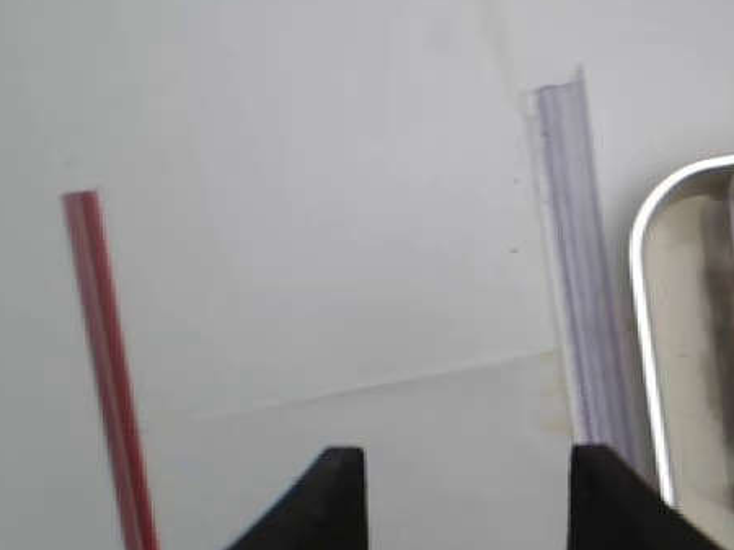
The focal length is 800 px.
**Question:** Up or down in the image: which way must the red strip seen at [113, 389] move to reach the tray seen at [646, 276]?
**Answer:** up

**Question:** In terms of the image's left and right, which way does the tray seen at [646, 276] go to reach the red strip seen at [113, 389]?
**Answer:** left

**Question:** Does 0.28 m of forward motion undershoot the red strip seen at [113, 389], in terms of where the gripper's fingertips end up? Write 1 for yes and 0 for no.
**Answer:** 0

